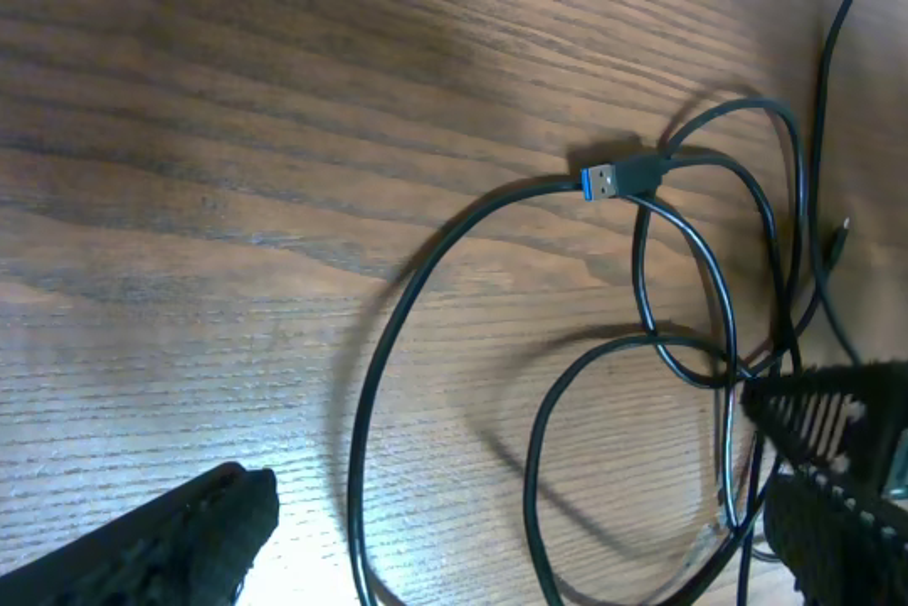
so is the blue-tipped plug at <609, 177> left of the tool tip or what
No
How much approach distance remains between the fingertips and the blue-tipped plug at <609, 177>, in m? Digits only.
0.147
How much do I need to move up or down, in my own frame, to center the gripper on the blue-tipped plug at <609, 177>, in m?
0.021 up
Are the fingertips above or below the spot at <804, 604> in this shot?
Above
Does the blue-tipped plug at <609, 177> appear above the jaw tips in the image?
Yes
